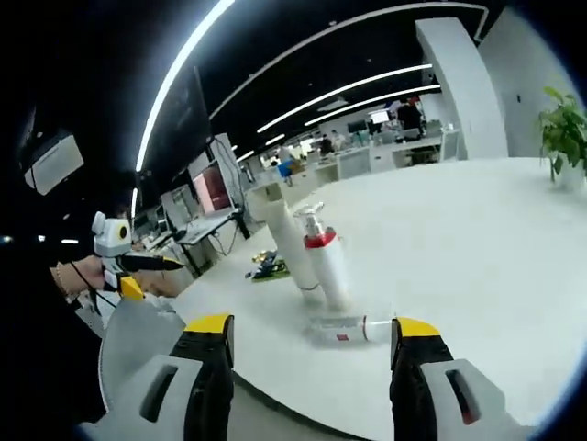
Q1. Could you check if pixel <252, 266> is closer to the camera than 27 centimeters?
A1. No.

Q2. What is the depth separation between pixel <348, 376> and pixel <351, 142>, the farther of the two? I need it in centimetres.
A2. ~461.3 centimeters.

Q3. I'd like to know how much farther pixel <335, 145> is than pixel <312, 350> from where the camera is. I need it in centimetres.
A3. ~471.7 centimeters.

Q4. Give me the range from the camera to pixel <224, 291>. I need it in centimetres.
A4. ~46.9 centimeters.

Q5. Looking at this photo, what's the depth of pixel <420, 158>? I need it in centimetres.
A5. ~286.0 centimeters.

